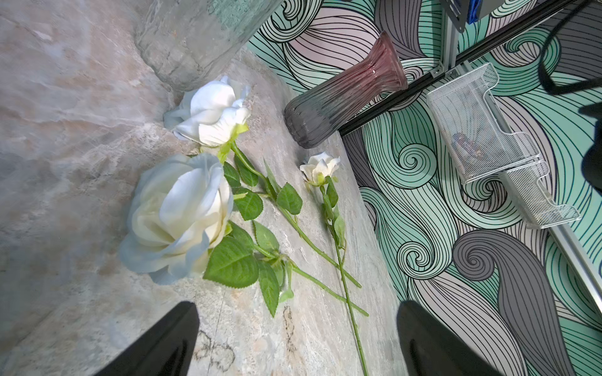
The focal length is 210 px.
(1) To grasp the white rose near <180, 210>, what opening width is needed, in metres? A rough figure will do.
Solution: 0.07
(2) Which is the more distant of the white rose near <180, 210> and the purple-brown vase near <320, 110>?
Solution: purple-brown vase
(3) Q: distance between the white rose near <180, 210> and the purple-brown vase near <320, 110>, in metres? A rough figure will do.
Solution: 0.34
